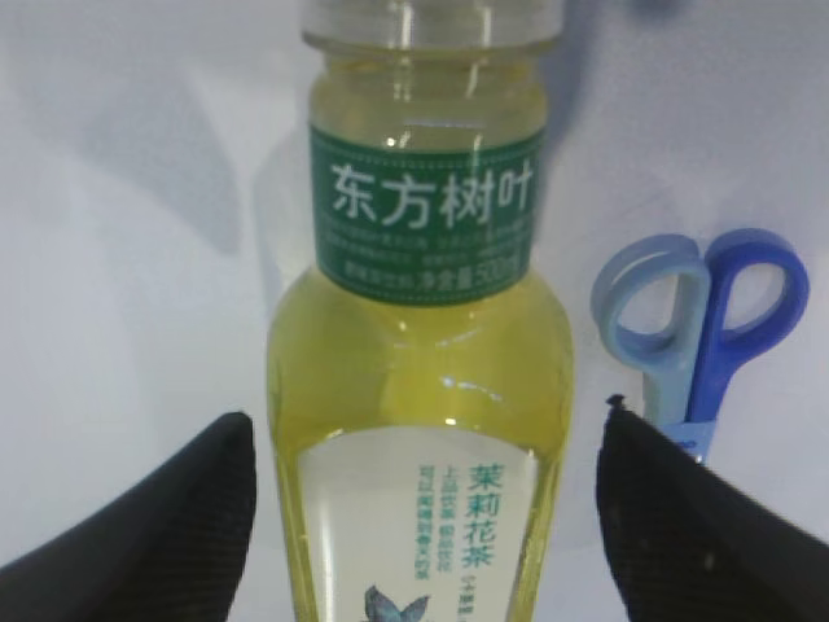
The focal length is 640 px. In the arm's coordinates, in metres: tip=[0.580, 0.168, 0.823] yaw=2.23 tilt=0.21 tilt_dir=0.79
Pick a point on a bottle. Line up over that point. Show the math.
Bottle: pixel (421, 349)
Spot straight below the gripper: (427, 457)
Gap right in the picture ≈ -0.001 m
Gap up in the picture ≈ 0.026 m
Picture right, in the arm's axes = (cos(yaw), sin(yaw)) = (cos(2.23), sin(2.23)) = (-0.612, 0.790)
Picture up, in the arm's axes = (-sin(yaw), cos(yaw)) = (-0.790, -0.612)
Move = gap right · picture right + gap up · picture up = -0.001 · (-0.612, 0.790) + 0.026 · (-0.790, -0.612) = (-0.020, -0.017) m
New position = tip + move = (0.580, 0.168) + (-0.020, -0.017) = (0.560, 0.151) m
Distance to move = √((-0.020)² + (-0.017)²) = 0.026 m
Lined up before the move (within 0.02 m)? 0.026 ≥ 0.02, so no
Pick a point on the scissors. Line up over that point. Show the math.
Scissors: pixel (689, 362)
Spot straight below the gripper: (427, 457)
Gap right in the picture ≈ 0.072 m
Gap up in the picture ≈ -0.017 m, after correcting for the viewing angle (in raw pixels, the point is above the landing spot)
Picture right, in the arm's axes = (cos(yaw), sin(yaw)) = (cos(2.23), sin(2.23)) = (-0.612, 0.790)
Picture up, in the arm's axes = (-sin(yaw), cos(yaw)) = (-0.790, -0.612)
Move = gap right · picture right + gap up · picture up = 0.072 · (-0.612, 0.790) + (-0.017) · (-0.790, -0.612) = (-0.031, 0.067) m
New position = tip + move = (0.580, 0.168) + (-0.031, 0.067) = (0.549, 0.235) m
Distance to move = √((-0.031)² + 0.067²) = 0.074 m
Lined up before the move (within 0.02 m)? 0.074 ≥ 0.02, so no
